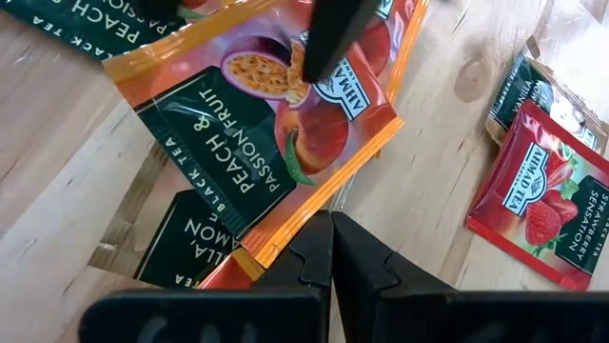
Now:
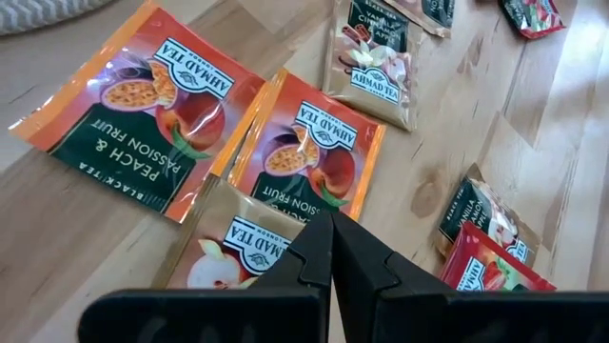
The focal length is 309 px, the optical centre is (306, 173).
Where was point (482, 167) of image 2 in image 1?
[541, 41]
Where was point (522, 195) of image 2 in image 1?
[588, 81]
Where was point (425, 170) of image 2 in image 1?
[471, 46]
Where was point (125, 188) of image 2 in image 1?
[98, 52]
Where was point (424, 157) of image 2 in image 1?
[469, 30]
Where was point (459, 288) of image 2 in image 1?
[517, 179]
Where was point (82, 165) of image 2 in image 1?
[36, 21]
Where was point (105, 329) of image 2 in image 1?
on the gripper
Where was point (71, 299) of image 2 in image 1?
[51, 187]
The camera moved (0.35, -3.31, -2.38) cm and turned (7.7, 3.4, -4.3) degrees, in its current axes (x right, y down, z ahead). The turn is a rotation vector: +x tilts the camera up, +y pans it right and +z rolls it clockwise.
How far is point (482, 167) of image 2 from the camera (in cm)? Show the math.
Same point in image 1: (541, 41)
Lens distortion: small
Without the rotation = (541, 41) rotated by (-7.7, -3.4, 4.3) degrees = (511, 107)
Disparity in y = 107 − 167 = -60 px
Pixels from centre = 107 − 173 = -66 px
Depth = (focal length × move down − pixels from centre × move ahead) / disparity = (309 × (-3.31) − (-66) × (-2.38)) / (-60) = (-1022.79 − 157.08) / (-60) = -1179.87 / (-60) = 19.7 cm
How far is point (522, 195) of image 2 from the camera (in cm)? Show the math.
Same point in image 1: (588, 81)
Lens distortion: small
Without the rotation = (588, 81) rotated by (-7.7, -3.4, 4.3) degrees = (554, 147)
Disparity in y = 147 − 195 = -48 px
Pixels from centre = 147 − 173 = -26 px
Depth = (focal length × move down − pixels from centre × move ahead) / disparity = (309 × (-3.31) − (-26) × (-2.38)) / (-48) = (-1022.79 − 61.88) / (-48) = -1084.67 / (-48) = 22.6 cm
